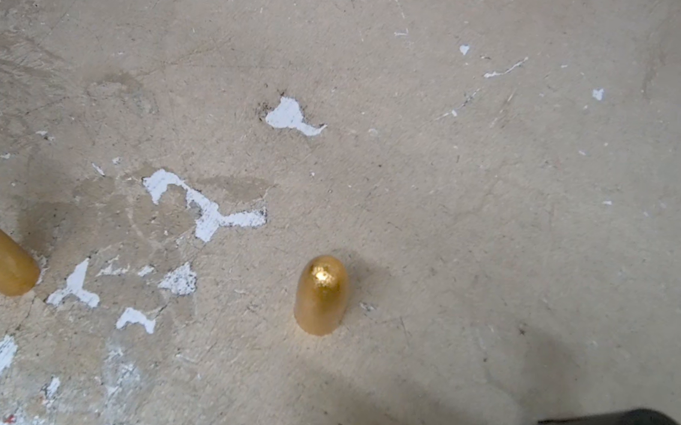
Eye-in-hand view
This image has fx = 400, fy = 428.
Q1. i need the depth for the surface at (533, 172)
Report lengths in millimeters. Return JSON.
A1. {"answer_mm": 213}

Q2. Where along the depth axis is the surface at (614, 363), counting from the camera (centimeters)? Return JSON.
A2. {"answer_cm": 17.1}

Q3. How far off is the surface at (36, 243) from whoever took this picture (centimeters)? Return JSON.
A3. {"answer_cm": 16.0}

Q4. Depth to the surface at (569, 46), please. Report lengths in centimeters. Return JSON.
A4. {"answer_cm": 26.2}

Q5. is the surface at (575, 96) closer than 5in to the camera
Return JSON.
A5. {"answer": false}

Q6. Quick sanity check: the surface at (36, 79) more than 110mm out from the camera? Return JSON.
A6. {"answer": true}

